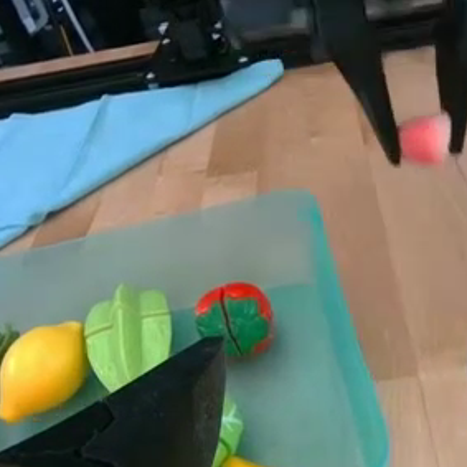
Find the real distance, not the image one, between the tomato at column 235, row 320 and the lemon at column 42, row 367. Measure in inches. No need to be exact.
Approximately 4 in.
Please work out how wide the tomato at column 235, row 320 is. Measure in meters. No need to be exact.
It's about 0.04 m across.
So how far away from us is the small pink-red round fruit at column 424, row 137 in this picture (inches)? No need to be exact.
Close to 11 in.
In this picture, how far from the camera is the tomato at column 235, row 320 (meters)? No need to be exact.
Looks like 0.29 m.
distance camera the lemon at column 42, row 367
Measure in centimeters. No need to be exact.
29 cm or so.
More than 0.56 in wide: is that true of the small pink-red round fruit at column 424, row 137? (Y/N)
Y
